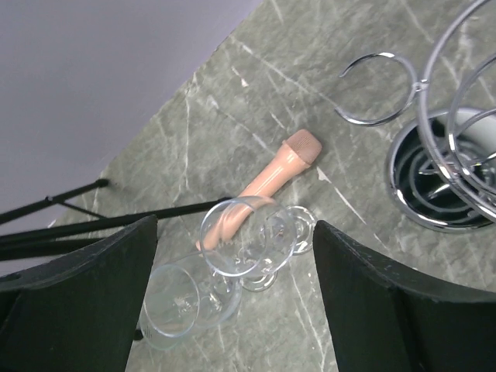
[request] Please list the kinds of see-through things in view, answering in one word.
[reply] Glasses
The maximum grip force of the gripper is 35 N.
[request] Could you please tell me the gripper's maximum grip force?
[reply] 35 N
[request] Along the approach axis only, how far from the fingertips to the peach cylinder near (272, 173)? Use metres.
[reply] Approx. 0.192 m.
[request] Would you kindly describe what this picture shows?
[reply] A peach-coloured rod-shaped object lies near some drinking glasses, with black rods to the left and curved metal wire beside a dark round container to the right.
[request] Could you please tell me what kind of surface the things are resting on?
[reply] They are on a grey surface with a marble-like veined pattern.
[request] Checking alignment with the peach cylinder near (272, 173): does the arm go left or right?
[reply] Right.
